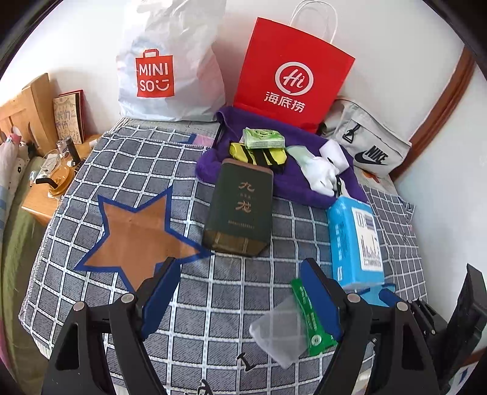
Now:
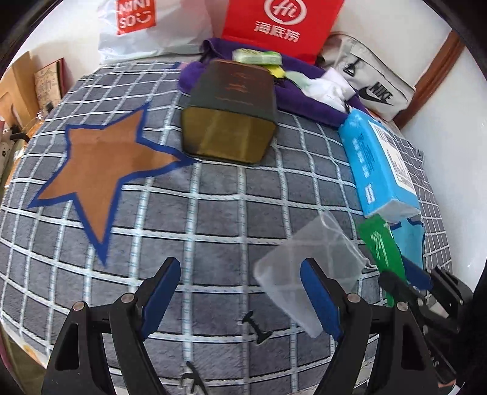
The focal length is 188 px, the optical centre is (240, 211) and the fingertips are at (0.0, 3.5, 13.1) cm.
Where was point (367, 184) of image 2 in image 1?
[339, 266]
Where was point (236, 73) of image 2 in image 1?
[244, 183]
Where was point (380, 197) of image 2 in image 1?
[345, 279]
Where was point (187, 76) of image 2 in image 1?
[203, 166]
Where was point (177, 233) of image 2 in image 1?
[200, 306]
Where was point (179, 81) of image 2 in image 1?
[195, 166]
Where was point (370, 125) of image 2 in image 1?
[352, 212]
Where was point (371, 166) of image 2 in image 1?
[344, 253]
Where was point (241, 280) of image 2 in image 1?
[238, 335]
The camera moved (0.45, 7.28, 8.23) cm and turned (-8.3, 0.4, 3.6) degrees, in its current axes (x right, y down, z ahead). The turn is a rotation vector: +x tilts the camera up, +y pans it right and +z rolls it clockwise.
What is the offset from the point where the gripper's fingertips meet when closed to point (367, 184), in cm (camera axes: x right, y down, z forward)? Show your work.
Same point in image 1: (339, 266)
Lens distortion: too large to triangulate
Depth ≈ 19.5 cm
Right of the camera ≈ 15.9 cm
Down from the camera ≈ -3.3 cm
Offset = (right, down, depth) − fingertips = (15.9, -3.3, 19.5) − (0.0, 3.5, 13.1) = (15.9, -6.8, 6.4) cm
Would the fingertips close on that exact spot? no
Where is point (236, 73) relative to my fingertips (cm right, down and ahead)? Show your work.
Same point in image 1: (244, 183)
Lens distortion: too large to triangulate
Depth ≈ 15.8 cm
Right of the camera ≈ -0.4 cm
Down from the camera ≈ -14.6 cm
Offset = (right, down, depth) − fingertips = (-0.4, -14.6, 15.8) − (0.0, 3.5, 13.1) = (-0.4, -18.1, 2.7) cm
Would the fingertips close on that exact spot? no
